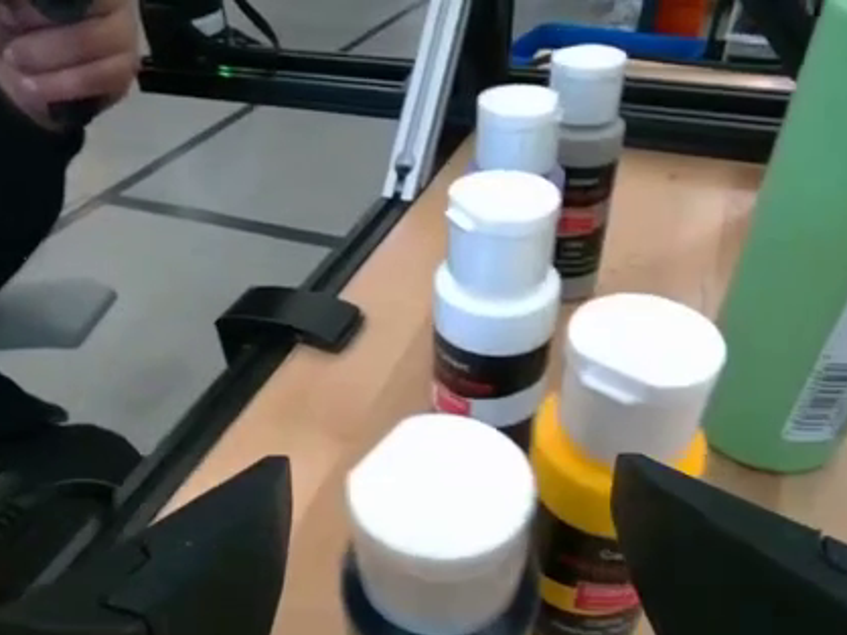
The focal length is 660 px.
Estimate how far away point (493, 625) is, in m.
0.101
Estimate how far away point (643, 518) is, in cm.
9.5
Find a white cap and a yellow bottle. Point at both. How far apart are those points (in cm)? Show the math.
White cap: at (444, 483), depth ≈ 9.4 cm
Yellow bottle: at (647, 345), depth ≈ 11.5 cm
Difference across the image ≈ 4.2 cm
Depth difference = 11.5 - 9.4 = 2.1 cm
Total distance = sqrt(difference across the image^2 + depth difference^2) = sqrt(4.2^2 + 2.1^2) = 4.7 cm
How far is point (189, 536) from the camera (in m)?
0.075
